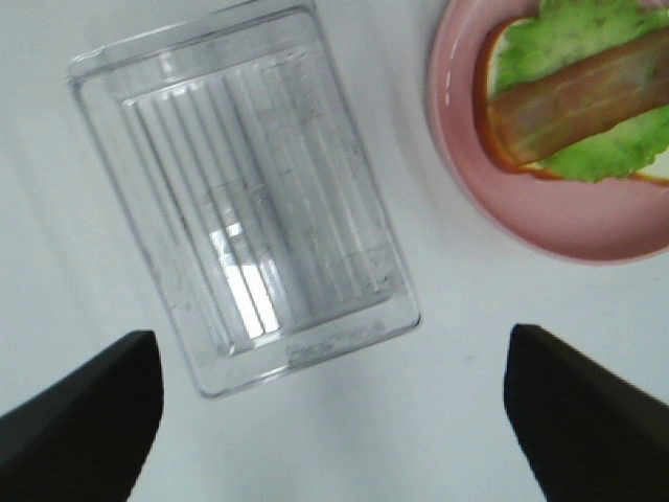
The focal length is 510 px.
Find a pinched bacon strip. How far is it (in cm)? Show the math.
Location: (539, 117)
Edges: (573, 64), (600, 132)
Size in pixels = sqrt((600 - 573)**2 + (132 - 64)**2) = 73 px
Real size ~ 4.3 cm
Depth = focal length * real size / size in pixels = 510 * 4.3 / 73 = 30.0 cm
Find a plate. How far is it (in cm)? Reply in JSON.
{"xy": [612, 220], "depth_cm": 33.6}
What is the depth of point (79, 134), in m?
0.31
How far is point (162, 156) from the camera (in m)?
0.32
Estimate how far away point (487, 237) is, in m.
0.34
